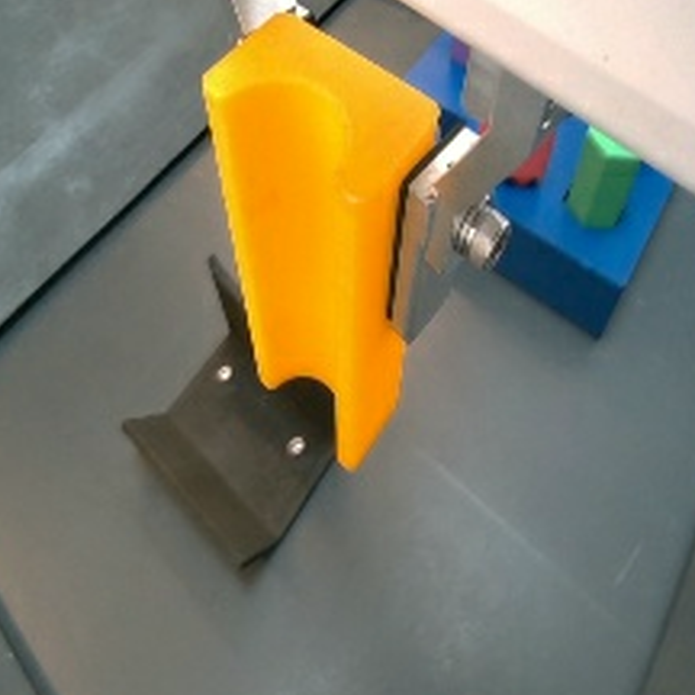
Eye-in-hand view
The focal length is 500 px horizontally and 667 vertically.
What is the depth value of pixel (x=255, y=275) in centimeters? A rough figure will do.
Answer:
15
Which is the more distant of pixel (x=654, y=217) and pixel (x=484, y=242)?
Answer:
pixel (x=654, y=217)
How far is pixel (x=104, y=625) from me, looking through this camera in centimeters? A rough figure will do.
Answer:
32
From the camera, how far is pixel (x=690, y=252) in centimeters? A rough figure will do.
Answer:
43
Tell me the distance from the camera to pixel (x=188, y=46). Answer in centimeters. A rough figure will do.
Answer:
51
Distance from pixel (x=104, y=625) to pixel (x=484, y=242) in centimeters? A rough figure will do.
Answer:
33
what is distance of pixel (x=657, y=506) to the camera
Answer in centimeters. A rough figure will do.
Answer:
34
